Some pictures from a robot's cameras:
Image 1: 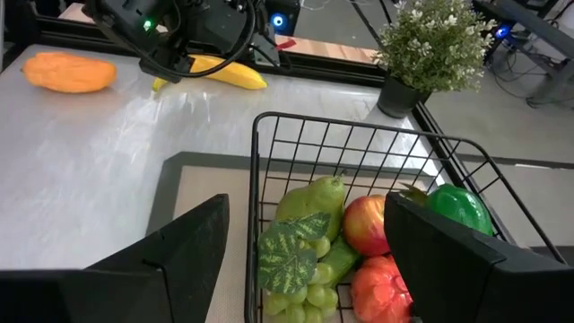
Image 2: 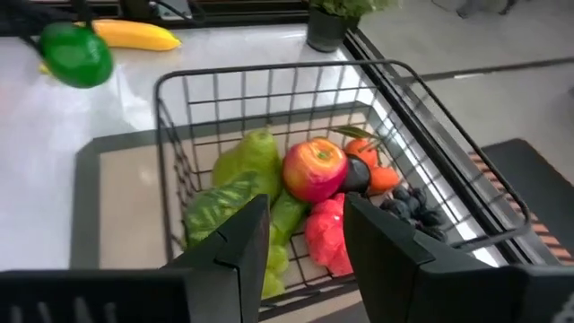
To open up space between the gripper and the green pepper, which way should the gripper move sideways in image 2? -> right
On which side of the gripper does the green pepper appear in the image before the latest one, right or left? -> right
